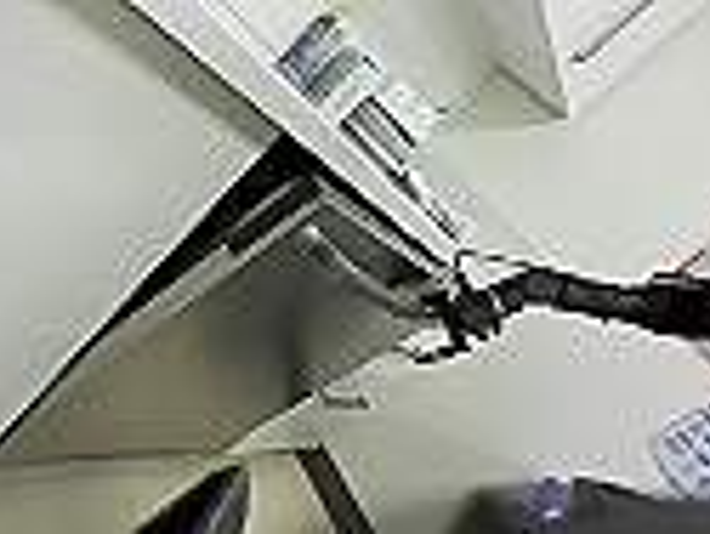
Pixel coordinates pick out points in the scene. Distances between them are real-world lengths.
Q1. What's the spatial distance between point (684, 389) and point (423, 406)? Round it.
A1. ~0.7 metres

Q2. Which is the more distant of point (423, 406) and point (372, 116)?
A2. point (423, 406)

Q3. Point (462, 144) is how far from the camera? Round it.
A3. ~1.8 metres

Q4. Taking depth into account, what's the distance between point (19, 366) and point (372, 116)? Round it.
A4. ~1.0 metres

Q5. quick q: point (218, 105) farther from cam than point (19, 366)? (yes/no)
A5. no

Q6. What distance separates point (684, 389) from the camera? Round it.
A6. ~1.4 metres

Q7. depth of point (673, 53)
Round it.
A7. ~1.5 metres

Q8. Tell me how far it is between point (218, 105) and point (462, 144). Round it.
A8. ~1.3 metres

